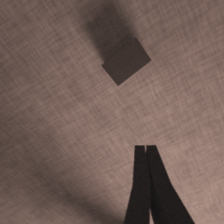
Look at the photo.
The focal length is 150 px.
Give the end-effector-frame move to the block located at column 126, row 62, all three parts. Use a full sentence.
To bring the fingertips to the block located at column 126, row 62, the gripper must move 1.1 cm left, 4.3 cm up and 13.5 cm forward.
